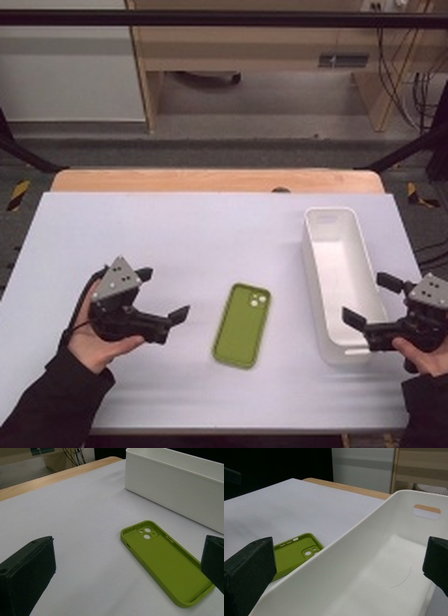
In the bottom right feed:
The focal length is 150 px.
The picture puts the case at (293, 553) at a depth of 0.286 m.
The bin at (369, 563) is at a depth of 0.248 m.
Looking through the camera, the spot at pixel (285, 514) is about 0.429 m away.
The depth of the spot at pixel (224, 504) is 0.533 m.
